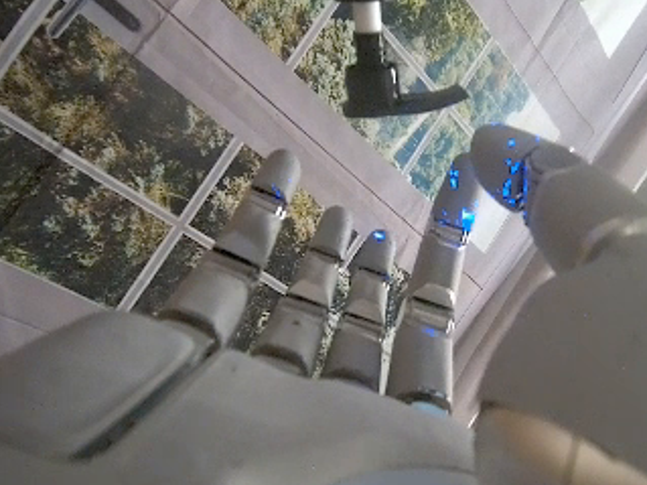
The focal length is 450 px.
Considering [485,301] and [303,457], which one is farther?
[485,301]

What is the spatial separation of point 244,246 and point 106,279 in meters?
0.489

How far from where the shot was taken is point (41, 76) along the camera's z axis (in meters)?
0.513

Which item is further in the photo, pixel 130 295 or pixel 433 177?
pixel 433 177

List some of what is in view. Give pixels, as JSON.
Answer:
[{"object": "nozzle", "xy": [372, 13]}]

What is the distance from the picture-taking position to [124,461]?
0.194 feet

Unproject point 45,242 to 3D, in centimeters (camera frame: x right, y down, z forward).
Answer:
(-27.6, 0.3, 54.3)

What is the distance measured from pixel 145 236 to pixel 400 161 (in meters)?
0.328

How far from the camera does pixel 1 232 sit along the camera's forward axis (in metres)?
0.530

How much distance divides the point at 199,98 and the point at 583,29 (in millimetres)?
586

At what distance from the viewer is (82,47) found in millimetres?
516

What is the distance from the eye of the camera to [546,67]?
0.673 m

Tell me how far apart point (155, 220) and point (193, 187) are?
0.053 meters

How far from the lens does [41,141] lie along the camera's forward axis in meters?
0.523

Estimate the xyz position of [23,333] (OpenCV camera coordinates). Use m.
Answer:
(-0.305, 0.092, 0.554)

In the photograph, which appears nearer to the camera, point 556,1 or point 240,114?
point 240,114

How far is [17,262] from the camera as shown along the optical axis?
0.539 m

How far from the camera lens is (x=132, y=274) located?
0.574 m
